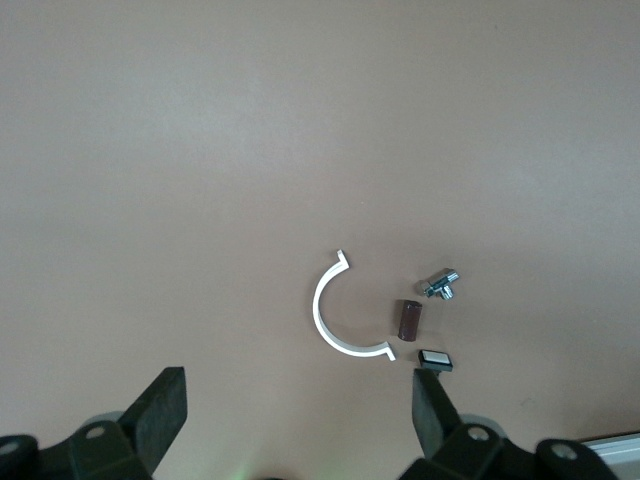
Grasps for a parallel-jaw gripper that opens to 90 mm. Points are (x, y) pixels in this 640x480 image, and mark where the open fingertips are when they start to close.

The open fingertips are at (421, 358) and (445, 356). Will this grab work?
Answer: No

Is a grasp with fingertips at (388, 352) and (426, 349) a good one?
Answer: No

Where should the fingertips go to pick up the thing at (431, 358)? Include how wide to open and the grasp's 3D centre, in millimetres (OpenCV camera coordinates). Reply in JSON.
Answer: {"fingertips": [[431, 368], [435, 346]], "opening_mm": 40, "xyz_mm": [184, 188, 643]}

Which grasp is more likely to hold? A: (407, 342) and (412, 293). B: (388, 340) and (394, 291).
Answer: A

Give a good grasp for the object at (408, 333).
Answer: [[393, 316], [422, 320]]

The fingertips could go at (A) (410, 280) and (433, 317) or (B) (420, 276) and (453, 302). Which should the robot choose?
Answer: B

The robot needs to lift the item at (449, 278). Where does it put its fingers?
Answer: [[433, 271], [451, 300]]

